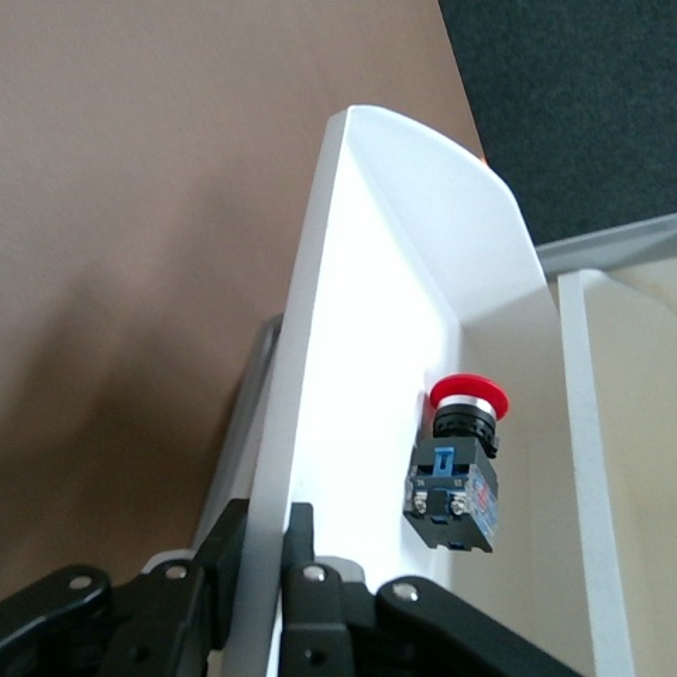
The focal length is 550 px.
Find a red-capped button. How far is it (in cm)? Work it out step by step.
Location: (459, 384)
Endpoints: (434, 386), (508, 400)
Size in pixels = sqrt((508 - 434)^2 + (400 - 386)^2) = 75 px
Real size: about 3.6 cm
Distance = focal length * real size / size in pixels = 550 * 3.6 / 75 = 26.4 cm
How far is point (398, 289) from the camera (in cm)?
28.6
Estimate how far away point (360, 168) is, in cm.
26.9
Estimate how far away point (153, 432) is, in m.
0.317
